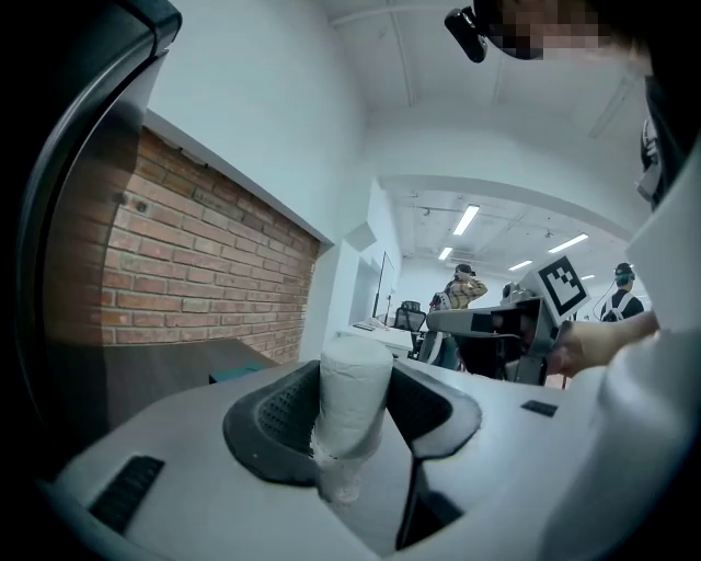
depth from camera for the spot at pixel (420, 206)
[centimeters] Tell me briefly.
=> The spot at pixel (420, 206) appears at a camera distance of 301.3 cm.
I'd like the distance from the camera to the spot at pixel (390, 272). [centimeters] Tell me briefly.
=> The depth of the spot at pixel (390, 272) is 272.6 cm.
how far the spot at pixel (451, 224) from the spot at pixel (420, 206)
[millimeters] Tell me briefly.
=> Going straight from the spot at pixel (451, 224) to the spot at pixel (420, 206) covers 1071 mm.
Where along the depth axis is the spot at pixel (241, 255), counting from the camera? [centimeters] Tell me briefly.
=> From where the picture was taken, the spot at pixel (241, 255) is about 68.0 cm away.
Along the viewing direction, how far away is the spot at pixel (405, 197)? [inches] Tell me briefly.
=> The spot at pixel (405, 197) is at a depth of 112.6 in.
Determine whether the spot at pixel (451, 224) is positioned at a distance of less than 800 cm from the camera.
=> yes
